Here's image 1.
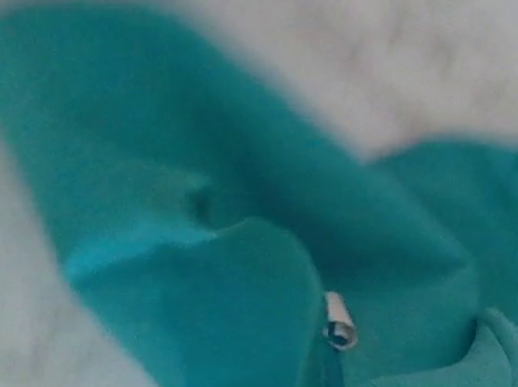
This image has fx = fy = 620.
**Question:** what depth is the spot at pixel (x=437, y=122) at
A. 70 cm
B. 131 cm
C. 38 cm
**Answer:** C. 38 cm

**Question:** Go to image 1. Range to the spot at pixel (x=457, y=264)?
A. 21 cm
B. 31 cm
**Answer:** B. 31 cm

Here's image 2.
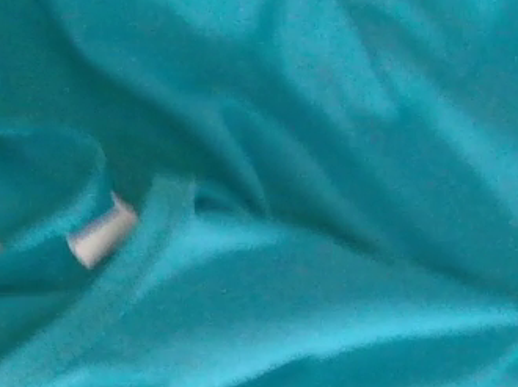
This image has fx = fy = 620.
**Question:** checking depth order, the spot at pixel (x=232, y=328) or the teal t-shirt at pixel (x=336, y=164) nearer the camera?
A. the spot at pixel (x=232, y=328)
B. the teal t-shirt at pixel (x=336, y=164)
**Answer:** A. the spot at pixel (x=232, y=328)

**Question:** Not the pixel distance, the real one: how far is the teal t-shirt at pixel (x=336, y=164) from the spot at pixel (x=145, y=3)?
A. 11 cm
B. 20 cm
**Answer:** A. 11 cm

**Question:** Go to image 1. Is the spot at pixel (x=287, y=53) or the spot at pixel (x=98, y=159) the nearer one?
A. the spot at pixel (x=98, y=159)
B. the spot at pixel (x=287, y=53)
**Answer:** A. the spot at pixel (x=98, y=159)

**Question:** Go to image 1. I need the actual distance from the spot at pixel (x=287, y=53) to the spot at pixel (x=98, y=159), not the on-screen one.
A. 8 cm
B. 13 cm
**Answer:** B. 13 cm

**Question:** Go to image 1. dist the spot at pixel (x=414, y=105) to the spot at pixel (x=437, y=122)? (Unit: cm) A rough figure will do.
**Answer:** 2 cm

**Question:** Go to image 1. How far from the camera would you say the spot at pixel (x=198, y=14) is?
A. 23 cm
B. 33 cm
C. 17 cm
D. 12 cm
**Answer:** B. 33 cm

